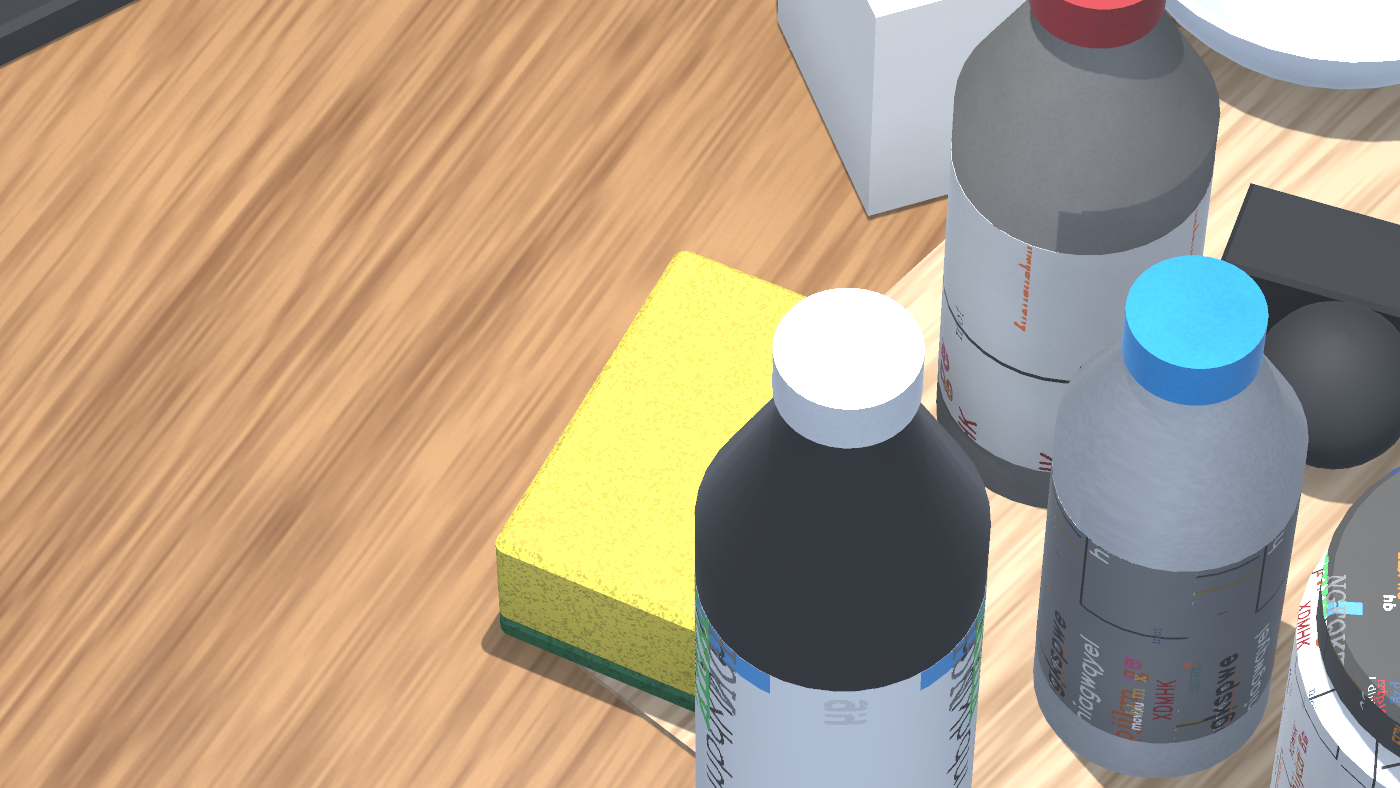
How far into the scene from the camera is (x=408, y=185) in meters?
1.291

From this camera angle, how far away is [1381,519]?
3.445ft

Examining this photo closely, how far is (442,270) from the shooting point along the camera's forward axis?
1275 mm

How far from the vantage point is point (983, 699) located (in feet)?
3.929

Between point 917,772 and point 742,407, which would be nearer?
point 917,772

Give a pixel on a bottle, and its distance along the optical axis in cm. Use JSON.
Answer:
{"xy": [840, 569], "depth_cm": 104.0}

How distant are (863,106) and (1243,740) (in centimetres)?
18.5

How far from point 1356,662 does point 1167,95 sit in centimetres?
15.9

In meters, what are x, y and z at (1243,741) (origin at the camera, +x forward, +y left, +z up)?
(1.189, -0.125, -0.080)

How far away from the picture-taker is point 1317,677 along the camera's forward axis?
1.048 meters

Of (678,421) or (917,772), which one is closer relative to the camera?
(917,772)

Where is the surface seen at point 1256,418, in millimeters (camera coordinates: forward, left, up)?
(1100, -118, -5)

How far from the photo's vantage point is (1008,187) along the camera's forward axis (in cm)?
114.0

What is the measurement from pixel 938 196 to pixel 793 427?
271 mm

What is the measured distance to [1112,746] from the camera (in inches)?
46.37

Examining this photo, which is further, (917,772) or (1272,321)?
(1272,321)

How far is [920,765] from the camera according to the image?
1096mm

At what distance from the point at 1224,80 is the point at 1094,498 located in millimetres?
227
